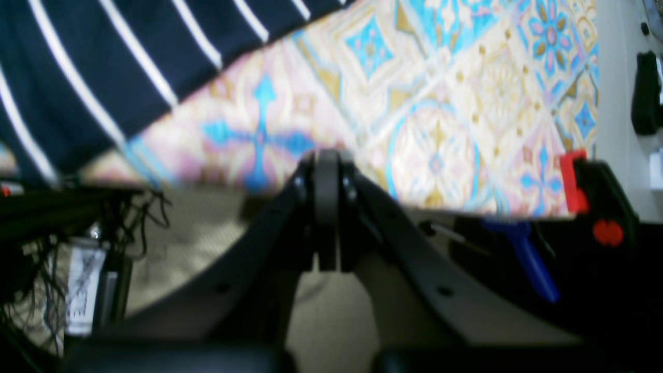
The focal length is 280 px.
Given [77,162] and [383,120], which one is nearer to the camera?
[77,162]

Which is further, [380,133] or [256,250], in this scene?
[380,133]

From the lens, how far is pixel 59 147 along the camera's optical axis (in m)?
0.110

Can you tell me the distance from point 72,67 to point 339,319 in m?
1.043

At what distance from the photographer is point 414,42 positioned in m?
0.192

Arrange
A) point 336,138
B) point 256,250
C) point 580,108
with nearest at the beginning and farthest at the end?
point 256,250
point 336,138
point 580,108

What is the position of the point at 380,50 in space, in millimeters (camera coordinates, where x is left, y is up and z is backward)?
(-30, 87, -181)

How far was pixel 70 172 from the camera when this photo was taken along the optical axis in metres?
0.113

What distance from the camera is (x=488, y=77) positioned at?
0.735ft

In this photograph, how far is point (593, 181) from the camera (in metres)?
0.260

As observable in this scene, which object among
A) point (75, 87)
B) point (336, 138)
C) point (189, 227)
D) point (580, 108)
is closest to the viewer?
point (75, 87)

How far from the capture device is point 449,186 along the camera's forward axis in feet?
0.682

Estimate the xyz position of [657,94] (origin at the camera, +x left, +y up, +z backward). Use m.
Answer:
(-0.411, 0.117, -0.351)

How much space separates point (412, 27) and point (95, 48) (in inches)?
6.96

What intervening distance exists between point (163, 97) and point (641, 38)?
0.548 meters

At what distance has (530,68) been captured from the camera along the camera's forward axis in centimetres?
24.7

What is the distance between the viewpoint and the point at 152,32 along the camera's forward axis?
125 mm

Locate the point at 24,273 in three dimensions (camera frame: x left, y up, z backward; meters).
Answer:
(0.359, -0.101, -0.324)

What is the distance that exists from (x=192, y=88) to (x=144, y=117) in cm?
2.5

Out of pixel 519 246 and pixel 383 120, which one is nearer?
pixel 383 120

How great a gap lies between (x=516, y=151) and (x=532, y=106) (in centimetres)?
4.7

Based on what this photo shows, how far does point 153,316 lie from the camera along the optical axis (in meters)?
0.050

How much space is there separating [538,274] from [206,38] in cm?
41.5
